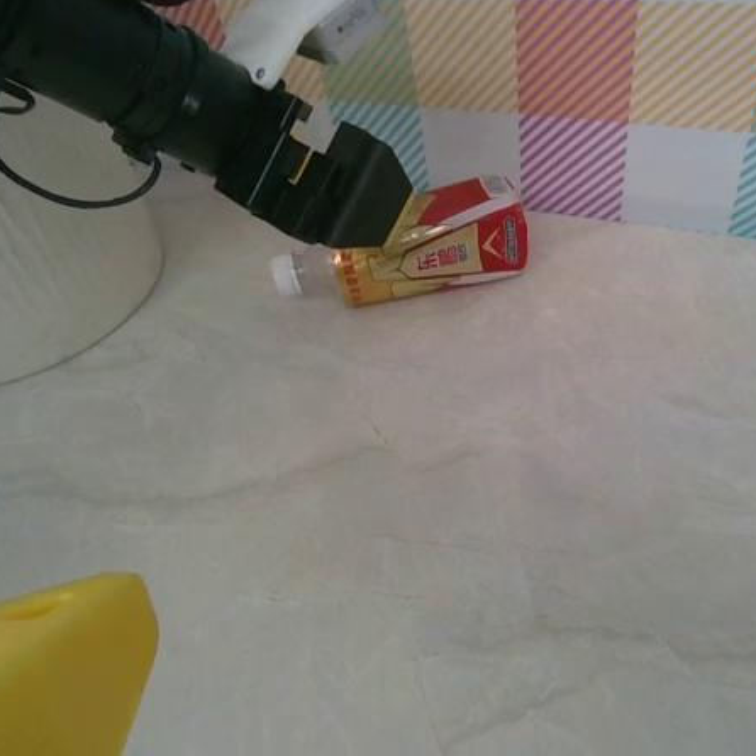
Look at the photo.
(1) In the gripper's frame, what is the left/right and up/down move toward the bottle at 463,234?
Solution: 0.9 cm left, 5.9 cm down
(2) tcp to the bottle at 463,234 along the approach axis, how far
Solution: 38.3 cm
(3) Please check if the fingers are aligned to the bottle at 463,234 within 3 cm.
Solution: Nope
